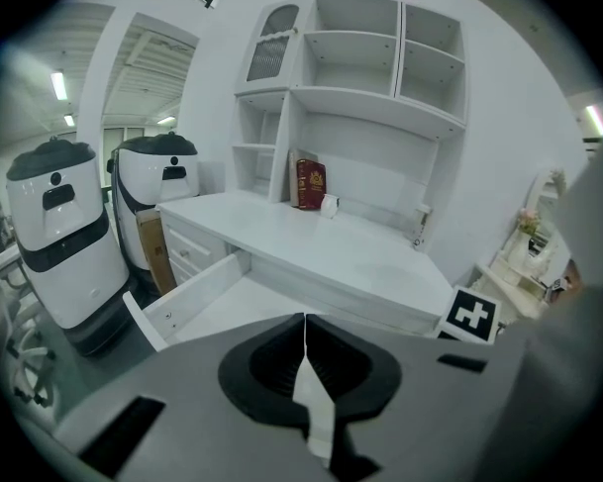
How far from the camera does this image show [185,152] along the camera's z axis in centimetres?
80.1

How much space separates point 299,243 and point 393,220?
63.9 cm

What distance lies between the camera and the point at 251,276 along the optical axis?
0.422 metres

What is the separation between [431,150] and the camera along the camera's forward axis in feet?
1.806

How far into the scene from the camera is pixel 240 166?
78.4 centimetres

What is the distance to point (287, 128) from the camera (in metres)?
0.595

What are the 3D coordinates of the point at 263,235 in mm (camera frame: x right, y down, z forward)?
(-101, -16, 394)

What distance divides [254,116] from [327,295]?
995 mm

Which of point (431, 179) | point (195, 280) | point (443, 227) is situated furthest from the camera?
point (431, 179)

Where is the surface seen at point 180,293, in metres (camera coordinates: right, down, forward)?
(-0.229, 0.100, 0.232)

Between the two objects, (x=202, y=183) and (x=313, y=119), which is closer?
(x=313, y=119)

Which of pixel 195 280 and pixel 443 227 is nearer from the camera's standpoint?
pixel 195 280

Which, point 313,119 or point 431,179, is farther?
point 313,119

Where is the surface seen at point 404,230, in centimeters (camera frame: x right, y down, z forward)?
(57.6, -6.0, 74.0)

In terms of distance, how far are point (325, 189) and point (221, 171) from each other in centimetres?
88.9

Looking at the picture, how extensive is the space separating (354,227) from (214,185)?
3.938 ft

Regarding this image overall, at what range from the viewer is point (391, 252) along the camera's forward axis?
0.455m

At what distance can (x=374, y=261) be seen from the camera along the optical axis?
0.375 meters

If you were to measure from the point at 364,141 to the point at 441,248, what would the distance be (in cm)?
63.0

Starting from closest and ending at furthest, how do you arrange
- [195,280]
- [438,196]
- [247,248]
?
[195,280]
[247,248]
[438,196]

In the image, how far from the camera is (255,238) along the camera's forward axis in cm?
36.9

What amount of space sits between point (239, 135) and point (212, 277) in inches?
30.45

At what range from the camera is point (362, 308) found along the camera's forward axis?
0.342 meters
